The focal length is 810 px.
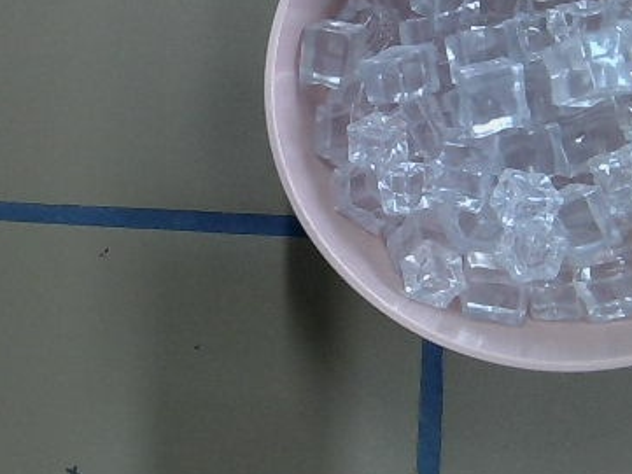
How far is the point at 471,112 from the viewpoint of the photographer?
319 millimetres

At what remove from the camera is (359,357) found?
38.3 centimetres

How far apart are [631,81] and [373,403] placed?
0.580 ft

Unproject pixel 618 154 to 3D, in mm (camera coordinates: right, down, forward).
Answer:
(115, -32, 321)

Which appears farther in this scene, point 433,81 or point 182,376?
point 182,376

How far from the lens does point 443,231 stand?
1.067 feet

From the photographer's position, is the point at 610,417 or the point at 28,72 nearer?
the point at 610,417

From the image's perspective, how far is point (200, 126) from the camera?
0.40m

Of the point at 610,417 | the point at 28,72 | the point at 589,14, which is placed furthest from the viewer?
the point at 28,72

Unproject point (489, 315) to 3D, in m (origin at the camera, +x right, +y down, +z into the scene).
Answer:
(0.067, 0.030, 0.325)

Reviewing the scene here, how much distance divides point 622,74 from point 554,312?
95 millimetres

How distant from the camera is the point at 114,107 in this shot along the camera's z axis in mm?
397

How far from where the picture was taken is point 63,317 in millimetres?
393

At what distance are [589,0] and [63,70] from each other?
0.811 ft

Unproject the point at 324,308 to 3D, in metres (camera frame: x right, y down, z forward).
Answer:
(0.004, 0.034, 0.386)

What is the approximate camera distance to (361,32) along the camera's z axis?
1.089 feet

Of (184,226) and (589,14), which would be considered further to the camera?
(184,226)

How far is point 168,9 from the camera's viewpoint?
0.40 m

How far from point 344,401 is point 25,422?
0.512 feet

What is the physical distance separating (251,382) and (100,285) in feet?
0.29

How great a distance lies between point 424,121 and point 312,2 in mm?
65

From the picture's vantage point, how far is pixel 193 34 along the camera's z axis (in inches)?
15.62

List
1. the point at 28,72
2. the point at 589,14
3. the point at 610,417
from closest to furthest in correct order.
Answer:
the point at 589,14 < the point at 610,417 < the point at 28,72
